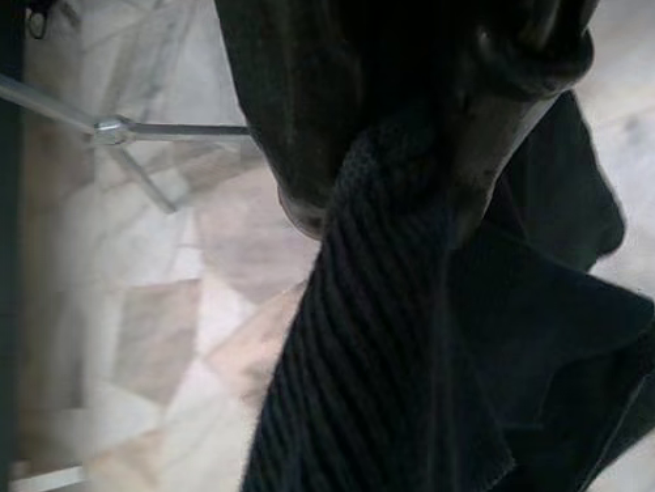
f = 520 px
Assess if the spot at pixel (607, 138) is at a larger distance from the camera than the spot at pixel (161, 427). No.
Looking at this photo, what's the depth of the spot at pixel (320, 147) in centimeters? 6.4
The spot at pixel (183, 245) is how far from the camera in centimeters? 112.2
